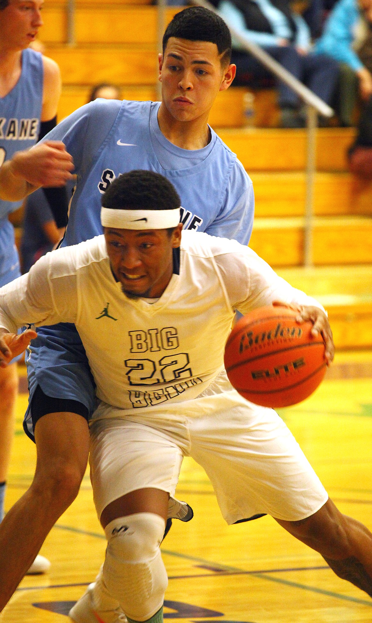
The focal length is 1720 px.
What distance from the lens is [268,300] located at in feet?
16.9

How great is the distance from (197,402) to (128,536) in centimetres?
83

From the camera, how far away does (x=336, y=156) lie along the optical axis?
17.0 m

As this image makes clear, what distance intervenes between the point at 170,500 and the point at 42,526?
1.65 ft

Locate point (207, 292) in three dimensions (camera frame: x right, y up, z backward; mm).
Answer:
(63, 56, -5137)

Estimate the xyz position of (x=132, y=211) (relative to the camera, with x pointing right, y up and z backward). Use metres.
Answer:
(-0.15, 0.28, -4.79)

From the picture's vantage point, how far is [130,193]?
4852mm

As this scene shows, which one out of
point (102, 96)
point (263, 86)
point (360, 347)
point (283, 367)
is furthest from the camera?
point (263, 86)

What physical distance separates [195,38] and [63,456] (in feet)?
4.82

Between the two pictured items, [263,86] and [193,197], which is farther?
[263,86]

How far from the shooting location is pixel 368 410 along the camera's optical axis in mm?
11625

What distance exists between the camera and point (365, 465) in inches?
375

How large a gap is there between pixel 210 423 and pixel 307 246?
9.92 metres

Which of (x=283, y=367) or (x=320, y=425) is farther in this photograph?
(x=320, y=425)

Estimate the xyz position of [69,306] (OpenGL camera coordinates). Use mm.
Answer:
(-343, 15, -5078)

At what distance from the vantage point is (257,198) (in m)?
16.1

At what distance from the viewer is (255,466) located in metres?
5.42

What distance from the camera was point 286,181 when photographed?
635 inches

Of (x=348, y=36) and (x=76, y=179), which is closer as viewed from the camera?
(x=76, y=179)

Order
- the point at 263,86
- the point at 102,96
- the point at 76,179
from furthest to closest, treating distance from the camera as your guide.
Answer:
the point at 263,86 → the point at 102,96 → the point at 76,179

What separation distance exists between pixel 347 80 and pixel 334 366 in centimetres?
413

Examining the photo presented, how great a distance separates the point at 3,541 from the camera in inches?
192

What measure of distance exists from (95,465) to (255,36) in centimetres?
1192
